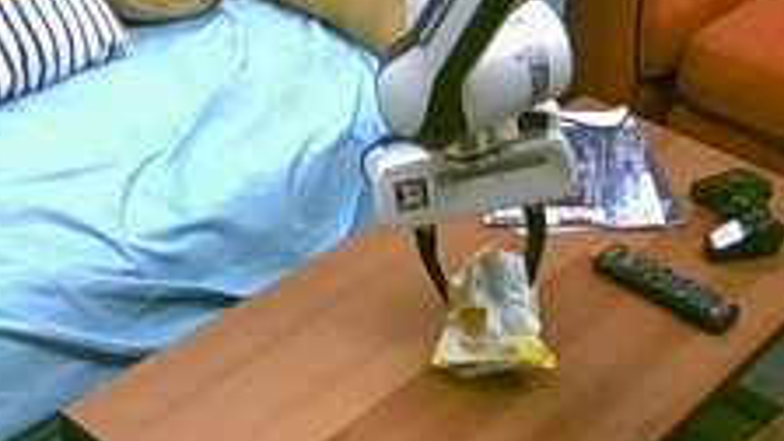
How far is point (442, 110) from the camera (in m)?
1.131
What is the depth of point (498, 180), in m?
1.333
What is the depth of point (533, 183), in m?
1.338
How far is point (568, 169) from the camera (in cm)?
133.2
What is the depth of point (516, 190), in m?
1.340
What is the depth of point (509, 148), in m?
1.310
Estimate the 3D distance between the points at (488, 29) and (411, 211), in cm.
31.2
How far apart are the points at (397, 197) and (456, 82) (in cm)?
24.3
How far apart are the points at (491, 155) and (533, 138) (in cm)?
4.2
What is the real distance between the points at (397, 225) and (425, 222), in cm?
2.7
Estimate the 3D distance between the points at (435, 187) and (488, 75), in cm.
20.3
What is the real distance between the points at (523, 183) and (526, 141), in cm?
4.8
